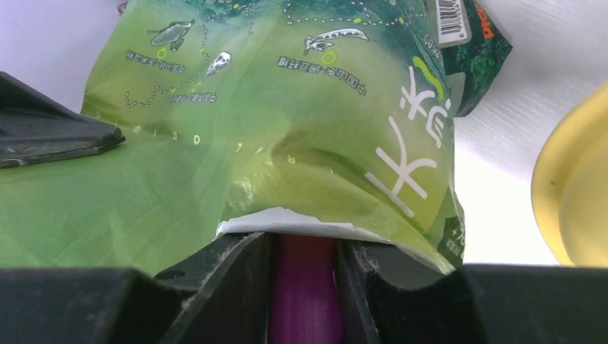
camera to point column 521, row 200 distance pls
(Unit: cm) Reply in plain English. From the viewpoint of this photo, point column 521, row 200 is 24.5 cm away.
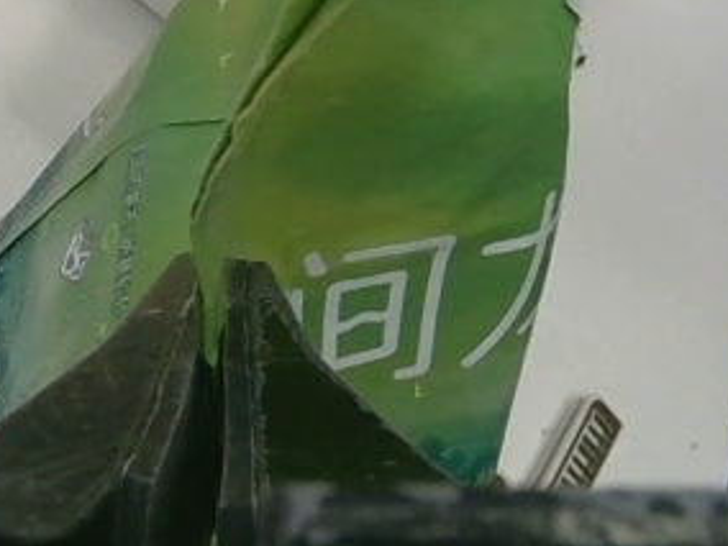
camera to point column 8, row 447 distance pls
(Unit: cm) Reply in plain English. From the viewpoint of this photo, point column 8, row 447 is 8.3 cm away.
